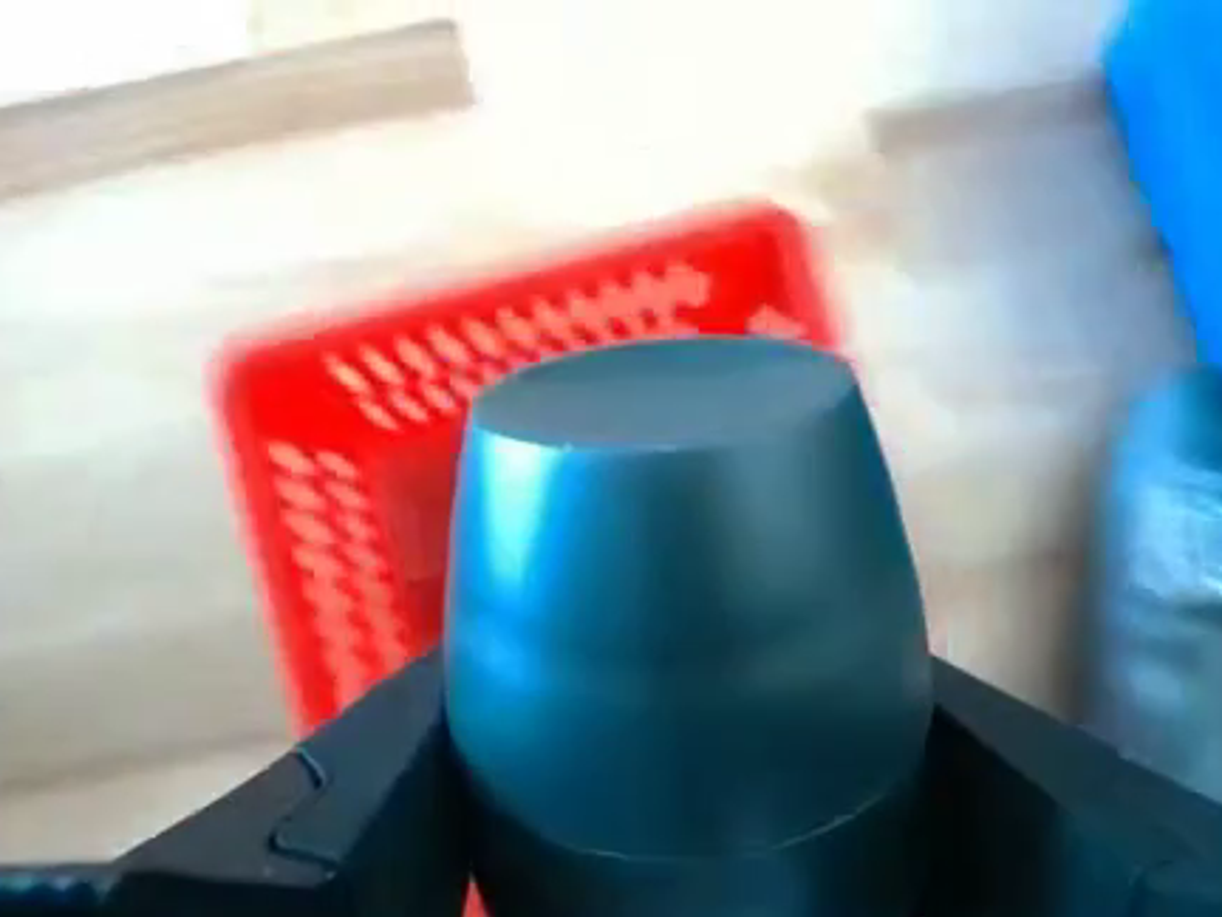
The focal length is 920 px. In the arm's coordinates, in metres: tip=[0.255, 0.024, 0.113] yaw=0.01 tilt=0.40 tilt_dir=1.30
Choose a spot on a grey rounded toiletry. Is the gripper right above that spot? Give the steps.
Grey rounded toiletry: at (688, 567)
Going straight down, the gripper lands at: (678, 678)
Error right in the image ≈ -0.008 m
Error up in the image ≈ 0.014 m
Image right, in the arm's axes = (cos(yaw), sin(yaw)) = (cos(0.01), sin(0.01)) = (1.000, 0.010)
Image up, in the arm's axes = (-sin(yaw), cos(yaw)) = (-0.010, 1.000)
Move = error right * image right + error up * image up = -0.008 * (1.000, 0.010) + 0.014 * (-0.010, 1.000) = (-0.008, 0.014) m
New position = tip + move = (0.255, 0.024) + (-0.008, 0.014) = (0.247, 0.038) m
Length of the move = sqrt((-0.008)^2 + 0.014^2) = 0.016 m
Lined up (within 0.02 m)? 0.016 < 0.02, so yes
